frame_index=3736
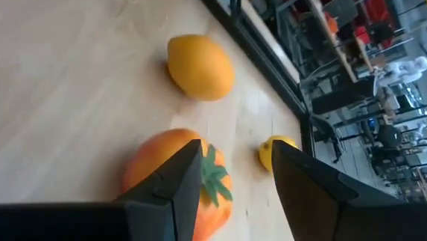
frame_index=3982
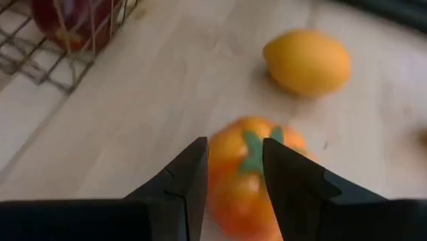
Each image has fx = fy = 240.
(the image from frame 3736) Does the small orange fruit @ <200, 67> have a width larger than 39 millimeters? yep
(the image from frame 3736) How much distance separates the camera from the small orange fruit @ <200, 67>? The small orange fruit @ <200, 67> sits about 229 millimeters away.
